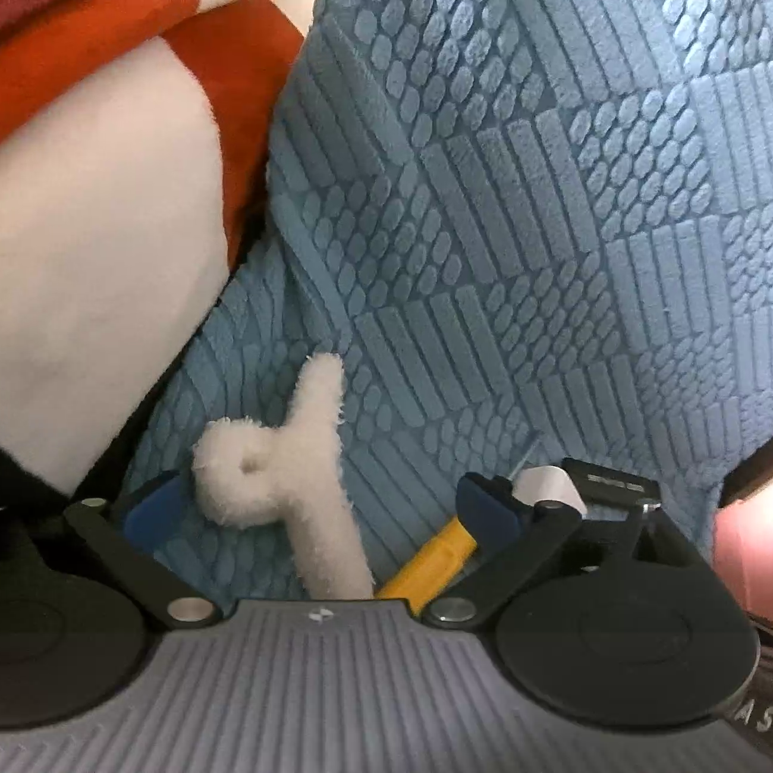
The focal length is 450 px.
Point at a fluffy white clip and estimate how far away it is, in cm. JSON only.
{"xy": [289, 482], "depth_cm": 16.0}
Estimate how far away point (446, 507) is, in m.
0.201
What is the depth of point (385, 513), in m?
0.193
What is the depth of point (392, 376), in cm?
21.1
